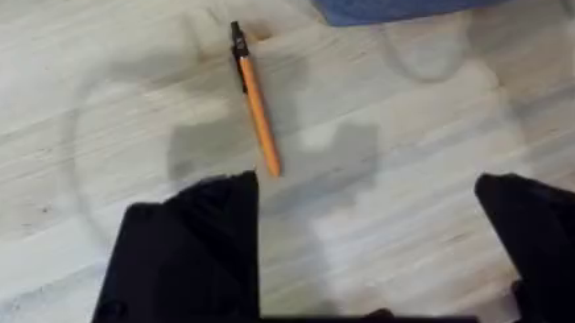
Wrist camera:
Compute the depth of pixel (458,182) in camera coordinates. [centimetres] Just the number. 48.9
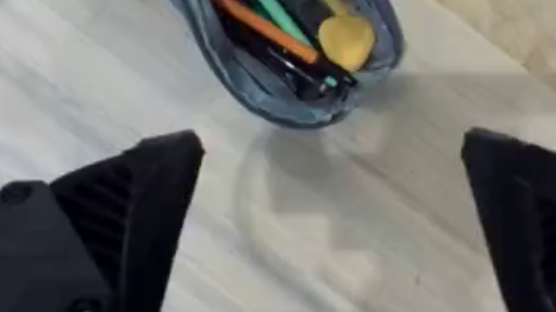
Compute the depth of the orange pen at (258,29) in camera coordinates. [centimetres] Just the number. 40.2
